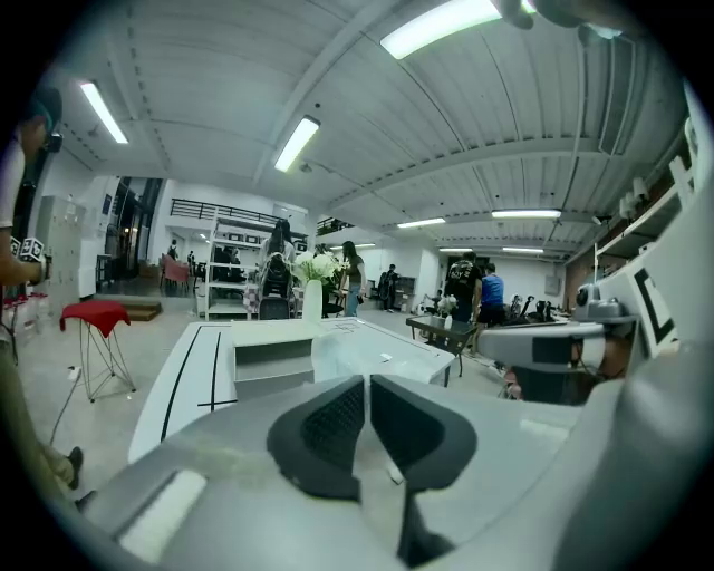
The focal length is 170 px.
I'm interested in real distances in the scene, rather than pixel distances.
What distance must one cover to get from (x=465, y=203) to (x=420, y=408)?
388.2cm

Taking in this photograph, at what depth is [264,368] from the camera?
320mm

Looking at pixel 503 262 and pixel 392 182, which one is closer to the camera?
pixel 392 182

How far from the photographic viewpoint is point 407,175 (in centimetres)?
225.6

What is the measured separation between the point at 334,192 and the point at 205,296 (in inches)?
126.44

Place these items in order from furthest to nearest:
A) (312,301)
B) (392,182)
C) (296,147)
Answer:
(392,182), (296,147), (312,301)

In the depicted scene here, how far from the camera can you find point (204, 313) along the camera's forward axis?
233.3 centimetres

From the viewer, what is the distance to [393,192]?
2979 mm

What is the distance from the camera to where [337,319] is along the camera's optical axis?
86.4 centimetres

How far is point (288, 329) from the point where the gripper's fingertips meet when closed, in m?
0.370

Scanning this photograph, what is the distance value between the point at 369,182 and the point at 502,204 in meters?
2.620

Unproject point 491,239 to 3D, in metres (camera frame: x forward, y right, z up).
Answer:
(3.962, 3.693, 1.434)

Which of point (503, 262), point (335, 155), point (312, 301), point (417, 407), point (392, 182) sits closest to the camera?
point (417, 407)

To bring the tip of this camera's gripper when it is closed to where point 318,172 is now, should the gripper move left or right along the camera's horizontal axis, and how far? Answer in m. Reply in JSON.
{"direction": "left", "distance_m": 0.761}

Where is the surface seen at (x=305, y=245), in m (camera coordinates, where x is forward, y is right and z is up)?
(3.472, -1.201, 0.948)

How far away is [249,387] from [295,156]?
2516mm

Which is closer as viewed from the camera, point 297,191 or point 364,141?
point 364,141

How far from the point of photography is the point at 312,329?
451mm

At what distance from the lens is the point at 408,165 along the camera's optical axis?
2.187m

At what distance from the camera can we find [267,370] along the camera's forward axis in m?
0.316

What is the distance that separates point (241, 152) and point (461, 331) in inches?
150.77

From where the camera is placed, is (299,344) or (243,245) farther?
(243,245)

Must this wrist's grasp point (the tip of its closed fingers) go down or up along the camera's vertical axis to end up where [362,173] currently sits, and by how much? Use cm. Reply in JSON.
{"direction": "up", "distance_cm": 206.8}

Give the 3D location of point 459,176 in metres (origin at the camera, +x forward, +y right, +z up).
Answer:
(2.112, 1.529, 1.763)

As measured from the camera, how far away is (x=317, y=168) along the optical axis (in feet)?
8.180

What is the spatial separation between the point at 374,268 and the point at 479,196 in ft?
10.418

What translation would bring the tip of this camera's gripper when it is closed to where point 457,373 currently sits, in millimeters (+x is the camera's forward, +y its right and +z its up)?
(1717, 1217, -1000)
